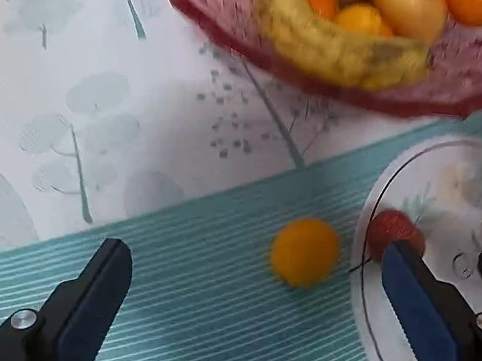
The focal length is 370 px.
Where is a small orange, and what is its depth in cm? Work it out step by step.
Position in the image: (305, 251)
Edge pixels: (268, 253), (340, 253)
Size in pixels = 340 - 268 = 72 px
Physical size ≈ 3.5 cm
Distance = focal length * physical size / size in pixels = 370 * 3.5 / 72 = 18.0 cm
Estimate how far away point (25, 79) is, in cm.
23.4
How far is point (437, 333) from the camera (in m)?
0.073
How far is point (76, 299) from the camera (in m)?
0.080
